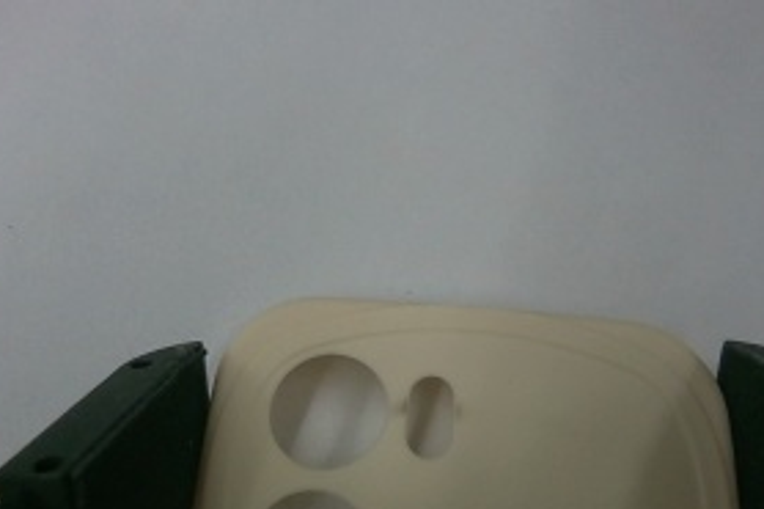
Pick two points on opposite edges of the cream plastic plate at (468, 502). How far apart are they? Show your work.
True size ~ 7.2 cm
Edge pixels: (201, 480), (732, 480)
Size in the image = 732 - 201 = 531 px
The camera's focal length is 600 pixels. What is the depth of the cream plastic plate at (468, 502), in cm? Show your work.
Distance from the camera = focal length * true size / size in the image = 600 * 7.2 / 531 = 8.1 cm
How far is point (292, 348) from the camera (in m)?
0.085
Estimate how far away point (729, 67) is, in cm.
12.2
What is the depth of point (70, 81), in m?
0.124
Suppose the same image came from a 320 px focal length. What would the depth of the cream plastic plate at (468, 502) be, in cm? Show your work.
Distance from the camera = focal length * true size / size in the image = 320 * 7.2 / 531 = 4.3 cm
